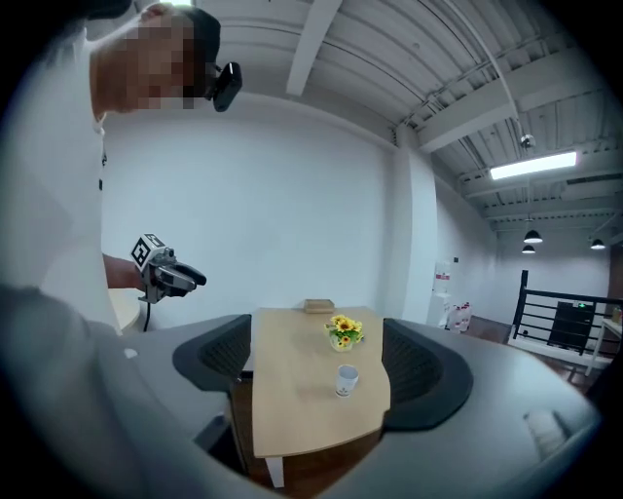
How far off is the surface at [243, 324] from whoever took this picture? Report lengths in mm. 72 millimeters
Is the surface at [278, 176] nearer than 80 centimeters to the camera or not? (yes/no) no
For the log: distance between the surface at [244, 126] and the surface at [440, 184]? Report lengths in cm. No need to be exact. 281 centimeters
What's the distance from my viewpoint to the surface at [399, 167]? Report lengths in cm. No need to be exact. 142 centimeters
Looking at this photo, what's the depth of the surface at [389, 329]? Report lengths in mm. 75 millimeters
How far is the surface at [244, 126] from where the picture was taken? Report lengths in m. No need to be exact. 1.05 meters
